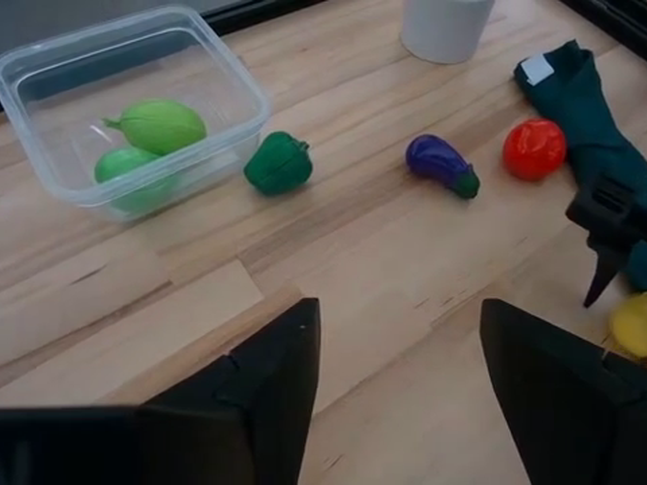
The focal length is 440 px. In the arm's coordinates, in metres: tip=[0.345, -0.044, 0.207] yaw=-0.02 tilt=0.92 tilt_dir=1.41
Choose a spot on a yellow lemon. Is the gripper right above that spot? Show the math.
Yellow lemon: at (646, 330)
Going straight down, the gripper lands at: (321, 443)
Gap right in the picture ≈ 0.229 m
Gap up in the picture ≈ 0.073 m
Picture right, in the arm's axes = (cos(yaw), sin(yaw)) = (cos(-0.02), sin(-0.02)) = (1.000, -0.020)
Picture up, in the arm's axes = (-sin(yaw), cos(yaw)) = (0.020, 1.000)
Move = gap right × picture right + gap up × picture up = 0.229 × (1.000, -0.020) + 0.073 × (0.020, 1.000) = (0.230, 0.068) m
New position = tip + move = (0.345, -0.044) + (0.230, 0.068) = (0.575, 0.024) m
Length of the move = √(0.230² + 0.068²) = 0.240 m
Lined up (within 0.02 m)? 0.240 ≥ 0.02, so no
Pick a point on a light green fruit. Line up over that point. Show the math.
Light green fruit: at (161, 125)
Going straight down, the gripper lands at: (321, 443)
Gap right in the picture ≈ -0.146 m
Gap up in the picture ≈ 0.228 m
Picture right, in the arm's axes = (cos(yaw), sin(yaw)) = (cos(-0.02), sin(-0.02)) = (1.000, -0.020)
Picture up, in the arm's axes = (-sin(yaw), cos(yaw)) = (0.020, 1.000)
Move = gap right × picture right + gap up × picture up = -0.146 × (1.000, -0.020) + 0.228 × (0.020, 1.000) = (-0.141, 0.231) m
New position = tip + move = (0.345, -0.044) + (-0.141, 0.231) = (0.204, 0.187) m
Length of the move = √((-0.141)² + 0.231²) = 0.271 m
Already lined up (within 0.02 m)? 0.271 ≥ 0.02, so no
